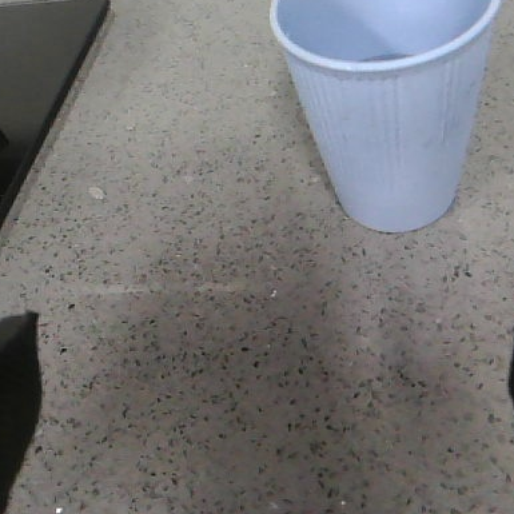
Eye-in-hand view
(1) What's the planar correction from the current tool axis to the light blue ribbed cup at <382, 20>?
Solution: To line the gripper up with the light blue ribbed cup at <382, 20> in its own frame, it should move 4.5 centimetres right and 3.7 centimetres up.
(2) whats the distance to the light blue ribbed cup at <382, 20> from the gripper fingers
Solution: Measured at the fingertips, my distance to the light blue ribbed cup at <382, 20> is 19.5 centimetres.
